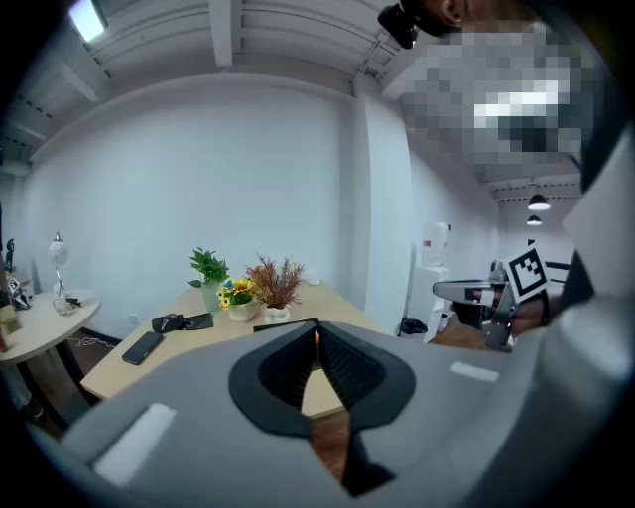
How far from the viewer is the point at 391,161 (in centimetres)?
117.0

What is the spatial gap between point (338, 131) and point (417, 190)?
1.218 metres

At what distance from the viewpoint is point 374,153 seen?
3.651 feet

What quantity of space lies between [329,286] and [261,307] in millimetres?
780

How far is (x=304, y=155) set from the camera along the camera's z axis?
1.143 m

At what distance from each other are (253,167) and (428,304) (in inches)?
82.05

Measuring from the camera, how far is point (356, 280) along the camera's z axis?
132.0cm

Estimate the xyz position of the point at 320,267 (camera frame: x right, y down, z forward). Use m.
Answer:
(0.023, 0.135, 1.315)

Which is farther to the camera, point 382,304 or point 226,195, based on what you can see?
point 382,304

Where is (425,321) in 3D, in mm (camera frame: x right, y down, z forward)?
(1158, 759, 1333)

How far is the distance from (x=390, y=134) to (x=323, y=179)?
83.8 centimetres

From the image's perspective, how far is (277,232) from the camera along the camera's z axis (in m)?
1.150

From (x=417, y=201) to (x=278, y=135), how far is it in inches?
68.78

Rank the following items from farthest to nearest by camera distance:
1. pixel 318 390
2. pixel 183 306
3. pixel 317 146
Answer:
pixel 317 146 → pixel 183 306 → pixel 318 390

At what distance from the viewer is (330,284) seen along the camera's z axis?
1364 millimetres

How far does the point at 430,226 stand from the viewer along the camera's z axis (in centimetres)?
138.3

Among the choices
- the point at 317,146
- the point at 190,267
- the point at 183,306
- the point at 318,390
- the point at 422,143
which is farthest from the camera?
the point at 422,143

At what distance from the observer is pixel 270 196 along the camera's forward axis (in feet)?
3.599

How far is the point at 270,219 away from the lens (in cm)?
112.0

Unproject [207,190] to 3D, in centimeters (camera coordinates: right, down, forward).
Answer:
(-82.6, -46.6, 92.1)

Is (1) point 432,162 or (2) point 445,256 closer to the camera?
(2) point 445,256

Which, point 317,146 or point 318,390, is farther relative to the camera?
point 317,146

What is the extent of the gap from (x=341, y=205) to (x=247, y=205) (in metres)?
0.804
